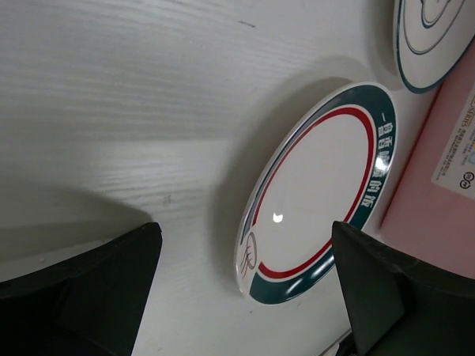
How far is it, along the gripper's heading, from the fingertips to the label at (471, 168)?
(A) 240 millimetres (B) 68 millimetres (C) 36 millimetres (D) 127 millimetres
(D) 127 millimetres
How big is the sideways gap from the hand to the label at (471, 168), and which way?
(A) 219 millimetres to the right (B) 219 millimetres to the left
(A) 219 millimetres to the right
